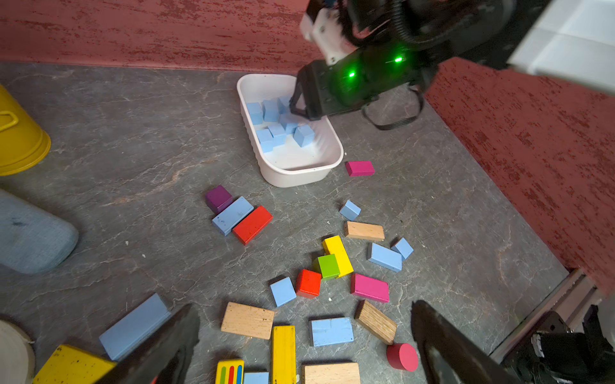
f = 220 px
> Which is the more distant of point [420, 365] and point [255, 357]?
Point [420, 365]
> Which is the more distant of point [286, 363] and point [294, 284]?
Point [294, 284]
> Which is the more distant of point [355, 208] and point [311, 88]?
Point [355, 208]
> Estimate how far from the lens the flat blue block at [330, 330] is. A rough figure will do. Write numbers in words.
Thirty centimetres
